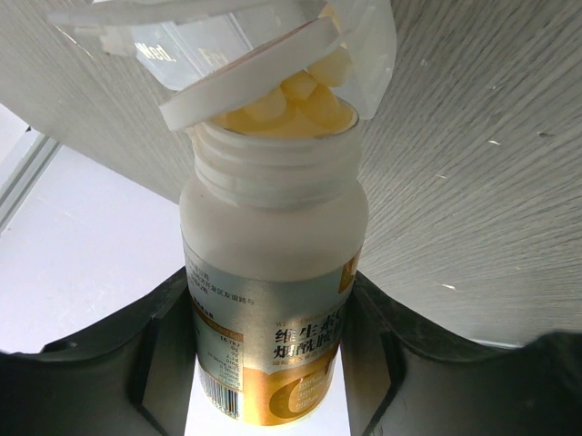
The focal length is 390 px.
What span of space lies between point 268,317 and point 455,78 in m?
0.081

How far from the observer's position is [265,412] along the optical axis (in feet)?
0.381

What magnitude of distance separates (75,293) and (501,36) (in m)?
0.734

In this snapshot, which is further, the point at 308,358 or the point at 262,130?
the point at 308,358

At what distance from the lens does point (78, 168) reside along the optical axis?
2.310 feet

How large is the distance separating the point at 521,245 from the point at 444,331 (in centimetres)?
12.7

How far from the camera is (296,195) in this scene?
85 millimetres

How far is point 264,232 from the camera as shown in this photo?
0.086 metres

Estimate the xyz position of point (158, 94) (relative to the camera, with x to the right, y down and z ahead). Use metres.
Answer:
(-0.076, -0.072, 0.223)

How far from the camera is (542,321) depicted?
27.4 centimetres

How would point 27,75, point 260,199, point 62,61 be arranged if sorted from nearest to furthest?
1. point 260,199
2. point 62,61
3. point 27,75

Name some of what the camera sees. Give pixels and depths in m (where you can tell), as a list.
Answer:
- tipped white bottle (275, 272): 0.089 m
- clear container (252, 36)

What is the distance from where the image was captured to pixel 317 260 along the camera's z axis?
0.295ft

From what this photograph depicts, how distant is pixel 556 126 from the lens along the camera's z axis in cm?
10.7

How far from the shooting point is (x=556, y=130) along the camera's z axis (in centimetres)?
10.9

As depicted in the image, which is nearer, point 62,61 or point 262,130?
point 262,130

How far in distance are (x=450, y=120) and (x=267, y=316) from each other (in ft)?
0.275

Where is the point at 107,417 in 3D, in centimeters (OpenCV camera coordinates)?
(-2.9, 3.1, 6.0)
